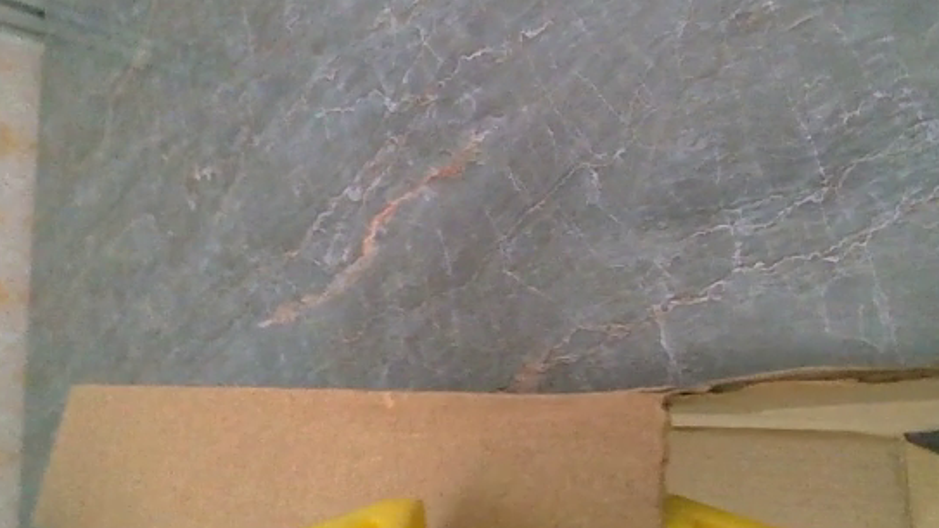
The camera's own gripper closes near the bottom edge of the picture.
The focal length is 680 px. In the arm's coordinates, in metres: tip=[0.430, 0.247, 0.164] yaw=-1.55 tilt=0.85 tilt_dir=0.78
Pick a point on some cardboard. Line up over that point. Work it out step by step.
Cardboard: at (538, 485)
Where the gripper would land: (530, 525)
Gap right in the image ≈ 0.007 m
Gap up in the image ≈ 0.008 m
Image right, in the arm's axes = (cos(yaw), sin(yaw)) = (cos(-1.55), sin(-1.55)) = (0.021, -1.000)
Image up, in the arm's axes = (-sin(yaw), cos(yaw)) = (1.000, 0.021)
Move = gap right · image right + gap up · image up = 0.007 · (0.021, -1.000) + 0.008 · (1.000, 0.021) = (0.008, -0.007) m
Goal = tip + move = (0.430, 0.247) + (0.008, -0.007) = (0.438, 0.240) m
Length of the move = √(0.008² + (-0.007)²) = 0.011 m
Lined up to begin with (within 0.02 m)? 0.011 < 0.02, so yes
